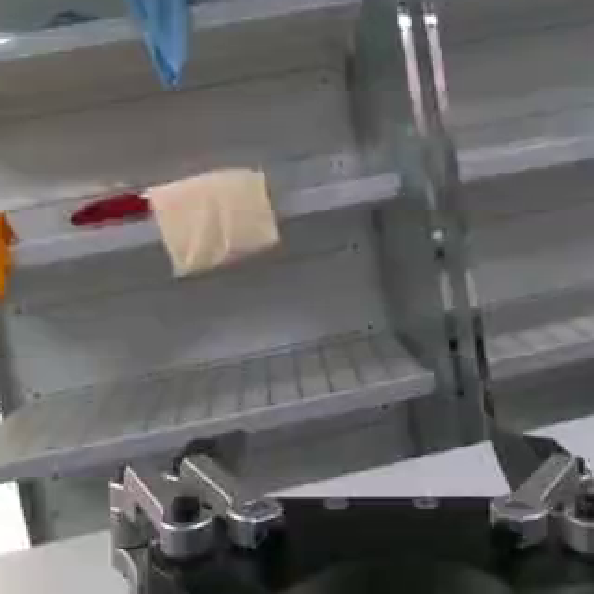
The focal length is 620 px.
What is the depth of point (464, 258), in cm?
98.2
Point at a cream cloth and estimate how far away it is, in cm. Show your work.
Pixel: (212, 208)
Endpoints: (163, 235), (270, 199)
Apparent size = √((270 - 163)² + (235 - 199)²) = 113 px
True size ≈ 19.1 cm
Distance from the camera = focal length × true size / apparent size = 620 × 19.1 / 113 = 104.8 cm
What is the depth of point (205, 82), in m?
1.377
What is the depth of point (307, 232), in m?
1.433
